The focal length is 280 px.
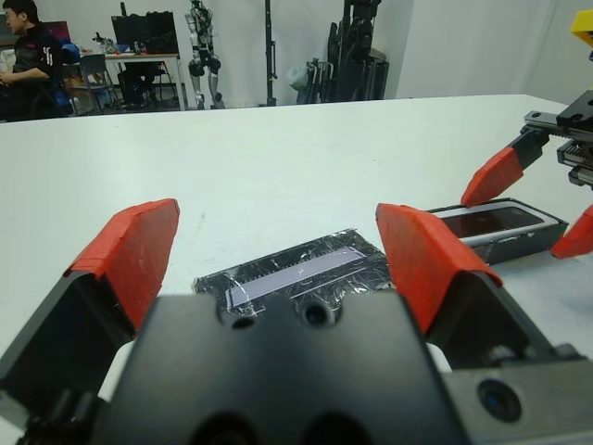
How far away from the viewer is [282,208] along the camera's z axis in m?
0.26

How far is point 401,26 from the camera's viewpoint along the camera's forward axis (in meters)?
1.55

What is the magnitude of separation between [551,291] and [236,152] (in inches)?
13.52

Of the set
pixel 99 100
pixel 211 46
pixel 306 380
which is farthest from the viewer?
pixel 99 100

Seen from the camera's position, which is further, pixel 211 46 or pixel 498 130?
pixel 211 46

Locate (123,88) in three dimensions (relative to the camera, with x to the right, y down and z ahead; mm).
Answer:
(-1171, -1093, 2095)

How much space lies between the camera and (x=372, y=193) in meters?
0.29

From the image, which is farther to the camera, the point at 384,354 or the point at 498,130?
the point at 498,130

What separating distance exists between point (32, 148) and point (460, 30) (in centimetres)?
202.8

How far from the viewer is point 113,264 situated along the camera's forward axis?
0.254 feet

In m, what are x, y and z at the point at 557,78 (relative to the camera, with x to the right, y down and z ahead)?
(1.498, -0.834, 1.432)

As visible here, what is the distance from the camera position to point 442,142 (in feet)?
1.42

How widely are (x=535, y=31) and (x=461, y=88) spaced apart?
46.1 cm

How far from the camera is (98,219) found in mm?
251

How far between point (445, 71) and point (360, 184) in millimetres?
1838

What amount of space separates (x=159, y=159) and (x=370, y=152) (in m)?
0.28

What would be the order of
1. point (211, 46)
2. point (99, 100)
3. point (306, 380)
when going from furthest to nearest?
point (99, 100)
point (211, 46)
point (306, 380)

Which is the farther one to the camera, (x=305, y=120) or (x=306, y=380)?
(x=305, y=120)

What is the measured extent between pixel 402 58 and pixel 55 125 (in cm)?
176.1

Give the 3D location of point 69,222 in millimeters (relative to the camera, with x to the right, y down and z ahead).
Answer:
(-186, -10, 247)

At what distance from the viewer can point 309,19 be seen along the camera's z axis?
62.03 inches

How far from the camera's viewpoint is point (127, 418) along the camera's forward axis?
0.134 ft

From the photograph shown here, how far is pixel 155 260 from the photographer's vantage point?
100 millimetres
